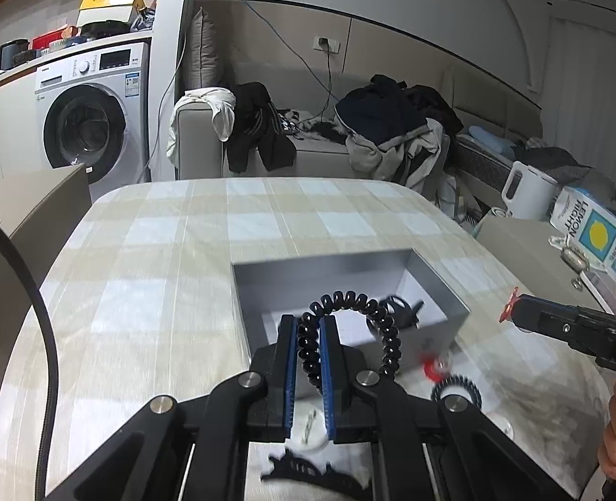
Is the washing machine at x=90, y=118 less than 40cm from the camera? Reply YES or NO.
NO
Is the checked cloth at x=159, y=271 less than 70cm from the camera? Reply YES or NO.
YES
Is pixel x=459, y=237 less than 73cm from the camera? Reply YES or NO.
YES
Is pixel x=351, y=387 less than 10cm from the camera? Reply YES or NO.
YES
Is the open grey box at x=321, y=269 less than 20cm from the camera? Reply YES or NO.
NO
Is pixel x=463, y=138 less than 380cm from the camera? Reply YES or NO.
YES
